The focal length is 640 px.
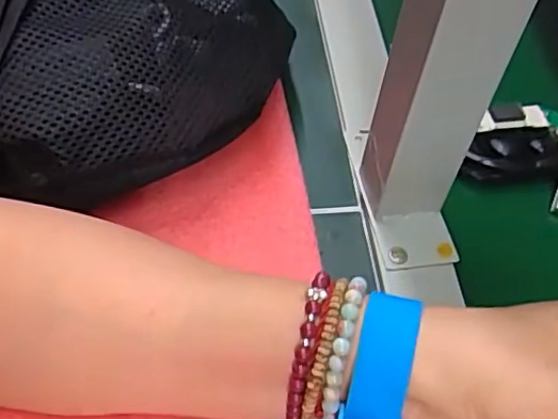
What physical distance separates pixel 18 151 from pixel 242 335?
0.135 meters

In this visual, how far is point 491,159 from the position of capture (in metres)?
0.379

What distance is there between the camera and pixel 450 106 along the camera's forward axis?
0.295m

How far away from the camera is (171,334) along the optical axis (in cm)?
23.2

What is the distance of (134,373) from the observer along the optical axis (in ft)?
0.782

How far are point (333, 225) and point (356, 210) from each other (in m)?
0.016

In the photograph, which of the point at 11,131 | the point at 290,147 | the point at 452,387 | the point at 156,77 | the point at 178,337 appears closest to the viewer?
the point at 452,387

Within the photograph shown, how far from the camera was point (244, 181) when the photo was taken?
358 millimetres

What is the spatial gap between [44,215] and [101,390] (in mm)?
75

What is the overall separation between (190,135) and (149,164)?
2.4 centimetres

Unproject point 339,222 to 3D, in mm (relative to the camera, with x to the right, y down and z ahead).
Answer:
(34, 7, 362)

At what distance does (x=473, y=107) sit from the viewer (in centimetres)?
29.7

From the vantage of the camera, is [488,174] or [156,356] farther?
[488,174]

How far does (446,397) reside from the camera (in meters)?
0.213

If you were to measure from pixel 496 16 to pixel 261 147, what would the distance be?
0.512 ft

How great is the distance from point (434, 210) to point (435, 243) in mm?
19

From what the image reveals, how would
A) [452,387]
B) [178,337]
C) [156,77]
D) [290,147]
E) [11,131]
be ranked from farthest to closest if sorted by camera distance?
[290,147]
[156,77]
[11,131]
[178,337]
[452,387]

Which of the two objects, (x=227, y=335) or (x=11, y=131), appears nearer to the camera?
(x=227, y=335)

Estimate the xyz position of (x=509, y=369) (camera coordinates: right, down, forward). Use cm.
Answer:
(7.3, 5.1, 20.5)

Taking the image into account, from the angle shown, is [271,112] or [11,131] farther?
[271,112]

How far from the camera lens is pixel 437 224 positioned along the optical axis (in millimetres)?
358

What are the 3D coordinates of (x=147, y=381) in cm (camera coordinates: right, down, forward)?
(-5.0, 6.5, 24.1)

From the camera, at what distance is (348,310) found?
8.93 inches
